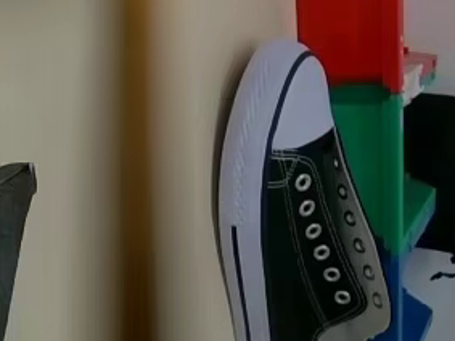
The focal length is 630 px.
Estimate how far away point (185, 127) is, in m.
0.333
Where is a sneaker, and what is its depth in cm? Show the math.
Location: (307, 291)
Edge pixels: (222, 258), (372, 236)
Size in pixels = √((372 − 222)² + (258 − 236)²) = 152 px
True size ≈ 9.5 cm
Depth = focal length × true size / size in pixels = 630 × 9.5 / 152 = 39.4 cm
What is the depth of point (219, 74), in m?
0.362
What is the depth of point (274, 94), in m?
0.348
